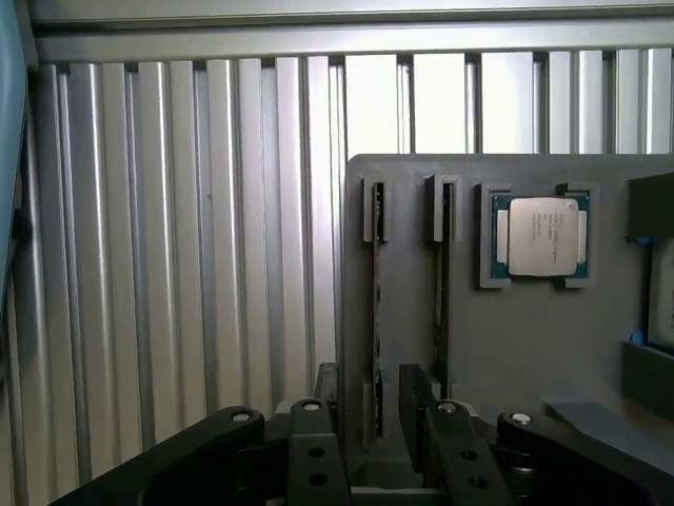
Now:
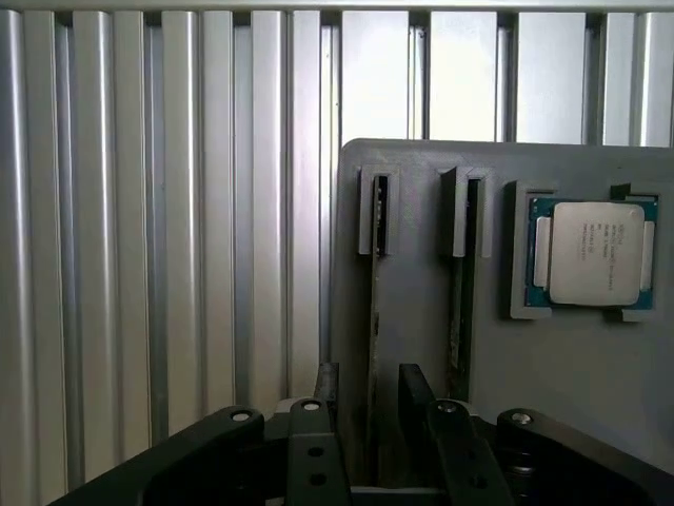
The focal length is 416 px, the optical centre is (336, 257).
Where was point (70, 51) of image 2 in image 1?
[135, 93]
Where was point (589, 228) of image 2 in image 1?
[537, 217]
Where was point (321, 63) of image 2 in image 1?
[330, 96]
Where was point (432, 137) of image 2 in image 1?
[417, 151]
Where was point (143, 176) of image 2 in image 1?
[195, 188]
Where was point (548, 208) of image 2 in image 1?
[506, 203]
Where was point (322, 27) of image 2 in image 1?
[330, 68]
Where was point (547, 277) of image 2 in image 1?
[506, 255]
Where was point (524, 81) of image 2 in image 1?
[487, 105]
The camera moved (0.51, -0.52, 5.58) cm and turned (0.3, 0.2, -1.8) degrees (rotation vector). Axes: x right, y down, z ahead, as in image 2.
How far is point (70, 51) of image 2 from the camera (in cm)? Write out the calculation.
In image 1: (135, 93)
Lens distortion: small
With the camera's turn undone = (135, 93) rotated by (-0.3, -0.2, 1.8) degrees = (139, 89)
Disparity in x = 139 - 70 = 69 px
Pixels from centre = 139 - 336 = -197 px
Depth = (focal length * move right - pixels from centre * move ahead) / disparity = (416 * 0.51 - (-197) * 5.58) / 69 = (212.16 - (-1099.26)) / 69 = 1311.42 / 69 = 19.0 cm
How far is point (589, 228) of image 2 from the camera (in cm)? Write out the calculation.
In image 1: (537, 217)
Lens distortion: small
With the camera's turn undone = (537, 217) rotated by (-0.3, -0.2, 1.8) degrees = (536, 226)
Disparity in x = 536 - 589 = -53 px
Pixels from centre = 536 - 336 = 200 px
Depth = (focal length * move right - pixels from centre * move ahead) / disparity = (416 * 0.51 - 200 * 5.58) / (-53) = (212.16 - 1116) / (-53) = -903.84 / (-53) = 17.1 cm
